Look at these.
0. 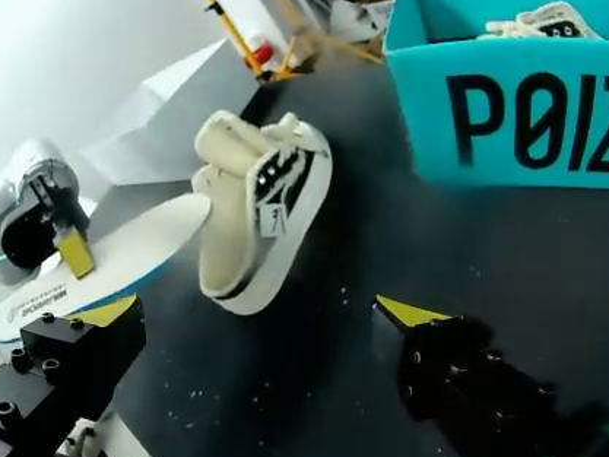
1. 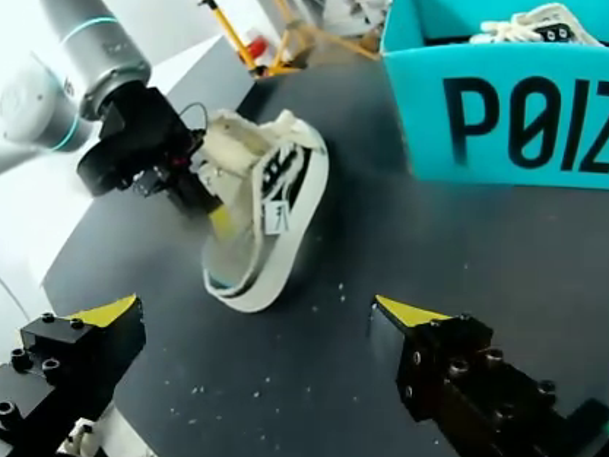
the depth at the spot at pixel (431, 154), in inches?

11 inches

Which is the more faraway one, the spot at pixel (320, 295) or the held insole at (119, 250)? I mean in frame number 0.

The spot at pixel (320, 295)

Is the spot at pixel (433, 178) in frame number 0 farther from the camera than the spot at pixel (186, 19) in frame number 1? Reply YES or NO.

NO

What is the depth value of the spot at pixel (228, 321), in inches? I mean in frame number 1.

13 inches

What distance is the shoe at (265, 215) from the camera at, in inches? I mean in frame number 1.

12 inches

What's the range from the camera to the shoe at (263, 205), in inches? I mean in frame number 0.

12 inches

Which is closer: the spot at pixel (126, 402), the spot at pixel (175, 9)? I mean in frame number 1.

The spot at pixel (126, 402)

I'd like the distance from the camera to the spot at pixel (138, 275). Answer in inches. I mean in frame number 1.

17 inches

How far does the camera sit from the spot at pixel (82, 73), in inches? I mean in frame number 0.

46 inches

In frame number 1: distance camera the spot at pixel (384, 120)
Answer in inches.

16 inches

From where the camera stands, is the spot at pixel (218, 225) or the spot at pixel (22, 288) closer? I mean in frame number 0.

The spot at pixel (22, 288)

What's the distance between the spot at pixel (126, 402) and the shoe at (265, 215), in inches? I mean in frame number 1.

12 inches

